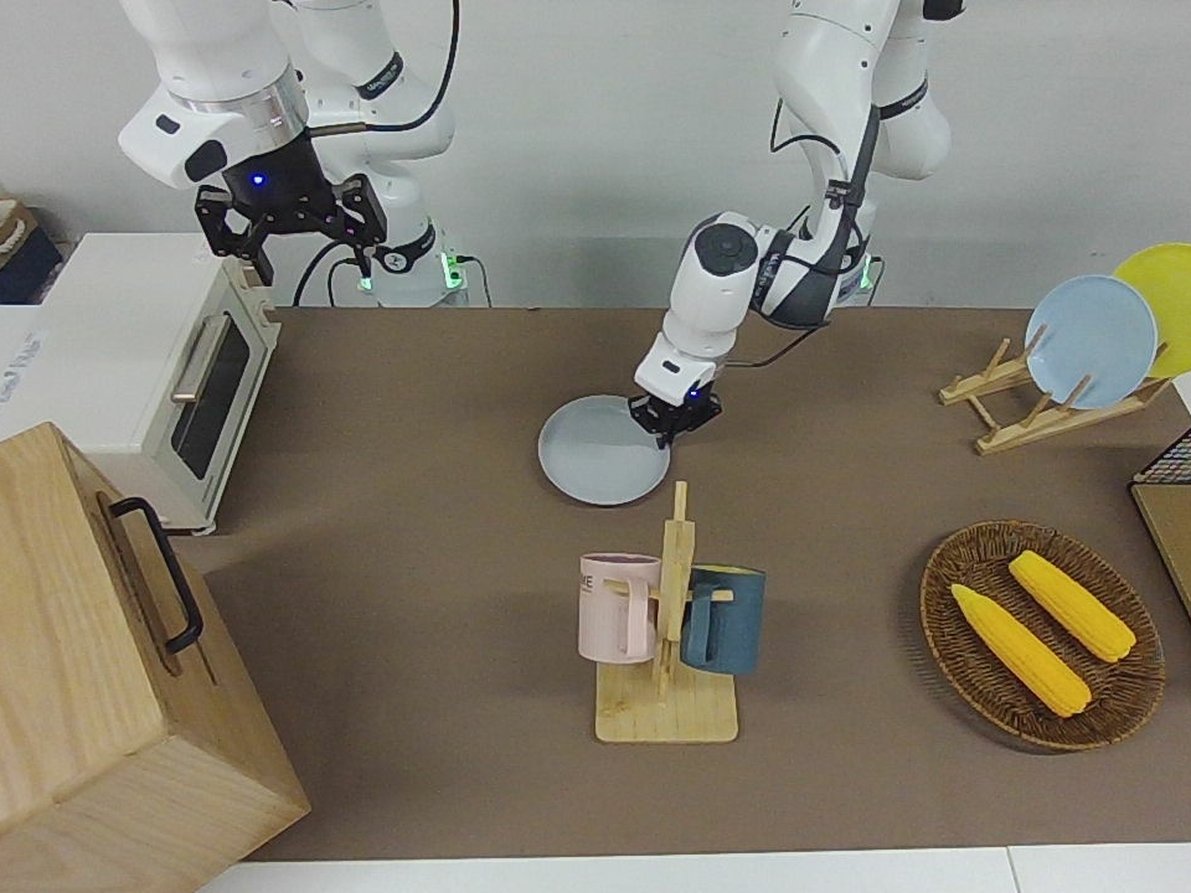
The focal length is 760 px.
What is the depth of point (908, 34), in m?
0.986
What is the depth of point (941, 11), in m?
0.846
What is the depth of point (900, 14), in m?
0.866
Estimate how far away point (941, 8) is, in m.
0.841
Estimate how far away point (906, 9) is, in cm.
85.7
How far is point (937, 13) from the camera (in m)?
0.847
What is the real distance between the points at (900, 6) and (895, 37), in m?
0.143
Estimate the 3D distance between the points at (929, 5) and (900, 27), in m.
0.148
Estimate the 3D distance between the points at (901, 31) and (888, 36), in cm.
1.6
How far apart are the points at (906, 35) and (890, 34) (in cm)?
2.2
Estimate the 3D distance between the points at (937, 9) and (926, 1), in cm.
1.5
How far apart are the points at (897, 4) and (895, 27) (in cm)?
13.4
